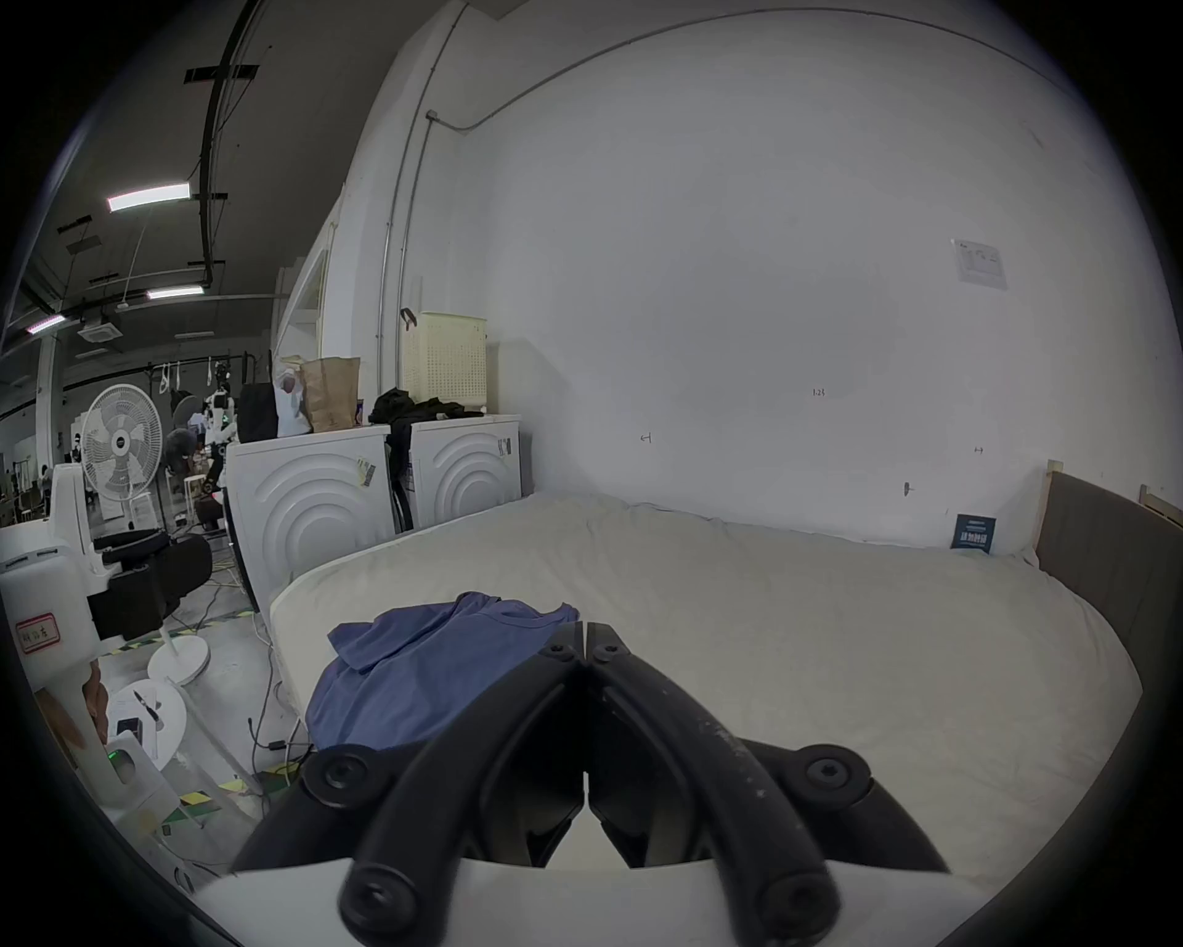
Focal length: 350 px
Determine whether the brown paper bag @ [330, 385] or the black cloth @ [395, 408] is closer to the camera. the brown paper bag
